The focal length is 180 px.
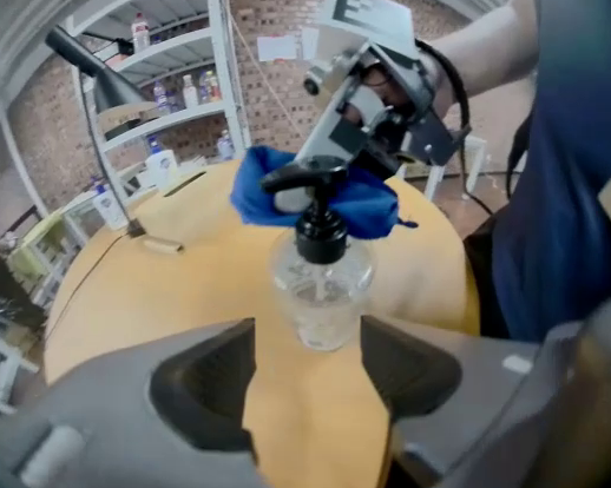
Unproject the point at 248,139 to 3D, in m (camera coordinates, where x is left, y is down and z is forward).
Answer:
(0.492, -0.893, 1.333)

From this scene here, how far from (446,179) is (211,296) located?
299.5 centimetres

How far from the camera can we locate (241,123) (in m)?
1.24

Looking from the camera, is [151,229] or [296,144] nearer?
[151,229]

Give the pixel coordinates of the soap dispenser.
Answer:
(323, 281)

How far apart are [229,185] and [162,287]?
270mm

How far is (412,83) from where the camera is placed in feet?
0.30

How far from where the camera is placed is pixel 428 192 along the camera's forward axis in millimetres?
1501

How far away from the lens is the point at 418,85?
0.09 meters

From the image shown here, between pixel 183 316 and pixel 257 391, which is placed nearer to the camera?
pixel 257 391

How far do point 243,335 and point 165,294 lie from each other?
9.87 inches

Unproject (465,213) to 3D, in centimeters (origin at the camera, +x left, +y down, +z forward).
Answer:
(-171.2, -29.3, 151.2)

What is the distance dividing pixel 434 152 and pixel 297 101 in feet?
5.22

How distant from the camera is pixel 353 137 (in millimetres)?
110

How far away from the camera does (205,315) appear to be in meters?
0.20

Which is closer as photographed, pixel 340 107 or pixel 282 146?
pixel 340 107

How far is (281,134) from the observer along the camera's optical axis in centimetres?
140.6

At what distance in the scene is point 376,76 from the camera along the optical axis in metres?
0.10
